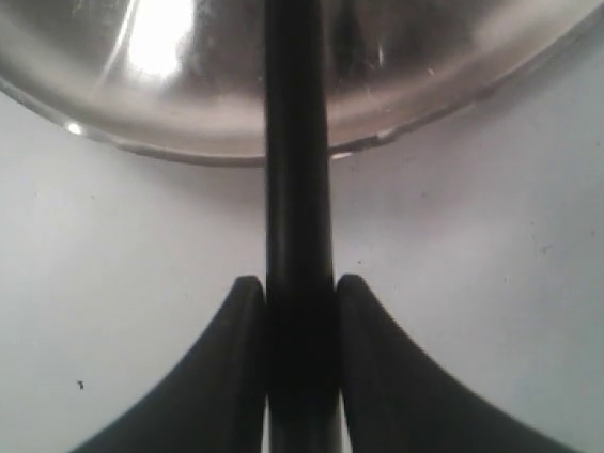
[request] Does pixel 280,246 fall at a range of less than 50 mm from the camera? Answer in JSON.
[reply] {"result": false}
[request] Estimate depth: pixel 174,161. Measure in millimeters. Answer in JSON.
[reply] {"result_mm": 154}
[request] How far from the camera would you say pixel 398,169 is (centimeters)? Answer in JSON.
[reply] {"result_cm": 15.1}
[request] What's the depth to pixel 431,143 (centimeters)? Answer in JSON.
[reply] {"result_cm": 14.8}
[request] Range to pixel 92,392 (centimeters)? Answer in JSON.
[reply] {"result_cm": 18.9}
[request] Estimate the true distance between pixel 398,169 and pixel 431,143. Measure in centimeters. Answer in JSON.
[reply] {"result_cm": 1.1}
